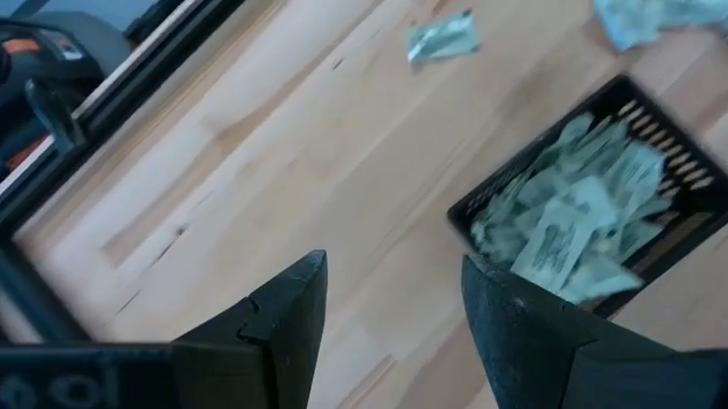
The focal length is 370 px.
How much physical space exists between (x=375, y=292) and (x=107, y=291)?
0.232m

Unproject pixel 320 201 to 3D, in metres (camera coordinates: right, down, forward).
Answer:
(-0.036, -0.002, 0.310)

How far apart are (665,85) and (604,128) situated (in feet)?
0.294

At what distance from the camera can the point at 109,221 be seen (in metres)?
0.328

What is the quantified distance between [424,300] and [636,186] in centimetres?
16.5

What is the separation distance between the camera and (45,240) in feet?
1.089

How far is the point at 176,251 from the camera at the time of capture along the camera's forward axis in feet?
1.043

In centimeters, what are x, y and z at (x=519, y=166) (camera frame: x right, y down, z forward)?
(10.6, -2.6, 25.4)

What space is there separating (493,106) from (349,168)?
0.425 feet

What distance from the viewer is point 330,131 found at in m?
0.317

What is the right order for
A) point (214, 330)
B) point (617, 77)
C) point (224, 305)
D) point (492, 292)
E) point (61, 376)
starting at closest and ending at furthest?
point (61, 376), point (214, 330), point (492, 292), point (617, 77), point (224, 305)

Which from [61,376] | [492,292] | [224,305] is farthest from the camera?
[224,305]

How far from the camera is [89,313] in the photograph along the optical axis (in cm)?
31.9

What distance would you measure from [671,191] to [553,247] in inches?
3.79

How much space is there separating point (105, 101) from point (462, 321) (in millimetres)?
360

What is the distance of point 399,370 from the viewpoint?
28.7 centimetres

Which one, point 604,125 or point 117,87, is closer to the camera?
point 604,125

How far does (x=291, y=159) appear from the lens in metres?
0.318

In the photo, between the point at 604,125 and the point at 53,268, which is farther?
the point at 53,268

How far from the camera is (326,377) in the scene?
0.292m

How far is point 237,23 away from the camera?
1.111 ft

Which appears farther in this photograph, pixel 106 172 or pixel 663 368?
pixel 106 172

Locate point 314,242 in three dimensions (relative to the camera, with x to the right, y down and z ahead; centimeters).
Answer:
(-4.1, 3.2, 30.7)
